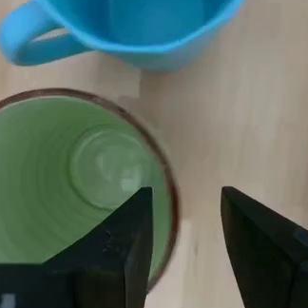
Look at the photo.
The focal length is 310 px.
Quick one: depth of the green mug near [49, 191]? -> 180 mm.
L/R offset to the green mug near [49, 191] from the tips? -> 75 mm to the left.
